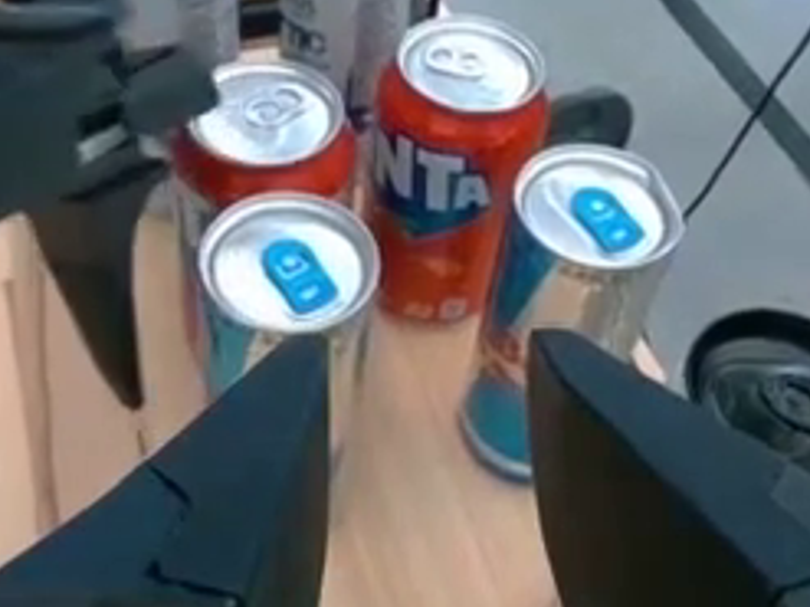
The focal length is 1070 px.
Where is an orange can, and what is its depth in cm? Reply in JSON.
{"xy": [460, 93], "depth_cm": 38.3}
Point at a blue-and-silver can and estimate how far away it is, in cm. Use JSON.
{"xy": [598, 214], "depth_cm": 32.8}
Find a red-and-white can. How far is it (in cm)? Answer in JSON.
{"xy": [270, 142], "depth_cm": 35.8}
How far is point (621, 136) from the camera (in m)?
0.599
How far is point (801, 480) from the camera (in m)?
0.070
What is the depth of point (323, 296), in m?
0.298
